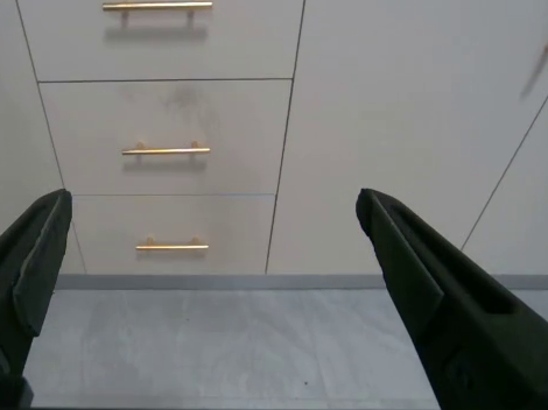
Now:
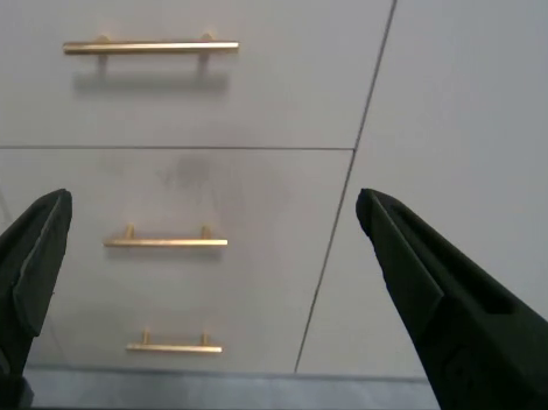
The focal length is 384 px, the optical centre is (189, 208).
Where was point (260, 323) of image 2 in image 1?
[237, 227]
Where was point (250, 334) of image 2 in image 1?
[230, 239]
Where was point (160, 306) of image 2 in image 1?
[161, 215]
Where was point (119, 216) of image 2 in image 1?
[133, 134]
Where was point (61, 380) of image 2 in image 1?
[81, 293]
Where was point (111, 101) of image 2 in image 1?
[130, 46]
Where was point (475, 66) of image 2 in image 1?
[361, 18]
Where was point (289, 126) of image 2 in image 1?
[248, 62]
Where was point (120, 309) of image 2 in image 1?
[131, 218]
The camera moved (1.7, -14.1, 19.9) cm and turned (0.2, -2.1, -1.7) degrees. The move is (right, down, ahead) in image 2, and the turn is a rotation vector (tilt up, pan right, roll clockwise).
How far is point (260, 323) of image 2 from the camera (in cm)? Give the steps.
Same point in image 1: (237, 227)
Lens distortion: small
Without the rotation = (237, 227) rotated by (-0.2, 2.1, 1.7) degrees = (251, 230)
Shift in y = 230 − 323 = -93 px
Pixels from centre = 230 − 208 = 22 px
Depth = (focal length × move down − pixels from centre × move ahead) / shift = (384 × (-14.1) − 22 × 19.9) / (-93) = (-5414.4 − 437.8) / (-93) = -5852.2 / (-93) = 62.9 cm
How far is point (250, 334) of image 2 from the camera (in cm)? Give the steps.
Same point in image 1: (230, 239)
Lens distortion: small
Without the rotation = (230, 239) rotated by (-0.2, 2.1, 1.7) degrees = (243, 242)
Shift in y = 242 − 334 = -92 px
Pixels from centre = 242 − 208 = 34 px
Depth = (focal length × move down − pixels from centre × move ahead) / shift = (384 × (-14.1) − 34 × 19.9) / (-92) = (-5414.4 − 676.6) / (-92) = -6091 / (-92) = 66.2 cm
